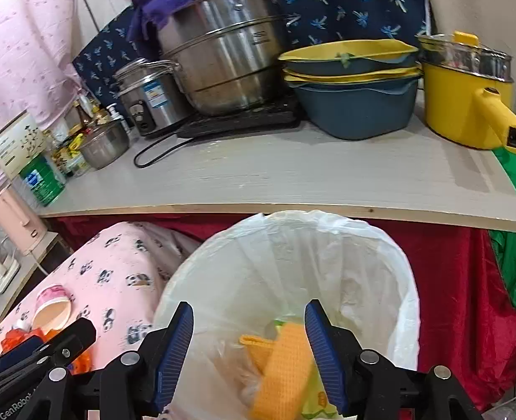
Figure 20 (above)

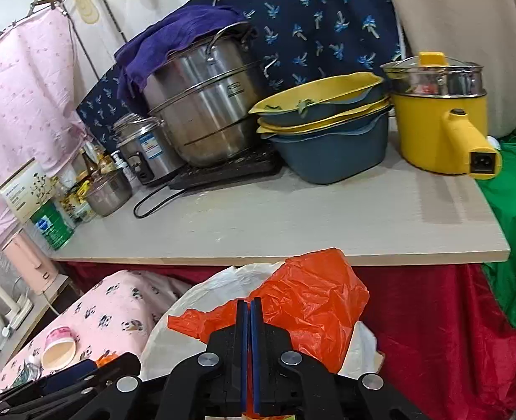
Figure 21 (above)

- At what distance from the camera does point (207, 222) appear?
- Approximately 45.5 centimeters.
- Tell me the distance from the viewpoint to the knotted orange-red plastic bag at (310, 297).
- Approximately 13.3 centimeters.
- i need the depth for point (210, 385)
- Approximately 6.6 centimeters.
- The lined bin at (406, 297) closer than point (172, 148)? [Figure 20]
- Yes.
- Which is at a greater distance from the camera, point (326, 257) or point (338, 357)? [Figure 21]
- Point (326, 257).
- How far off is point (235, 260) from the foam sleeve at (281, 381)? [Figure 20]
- Approximately 16.5 centimeters.
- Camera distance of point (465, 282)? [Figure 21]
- Approximately 31.8 centimeters.
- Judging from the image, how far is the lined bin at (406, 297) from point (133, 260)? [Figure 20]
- Approximately 35.7 centimeters.
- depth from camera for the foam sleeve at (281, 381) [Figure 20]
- Approximately 26.4 centimeters.
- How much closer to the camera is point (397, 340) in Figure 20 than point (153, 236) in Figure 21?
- 34.8 centimeters.
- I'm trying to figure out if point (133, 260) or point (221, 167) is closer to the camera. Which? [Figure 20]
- Point (133, 260).
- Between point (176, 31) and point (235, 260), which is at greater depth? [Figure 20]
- Point (176, 31).
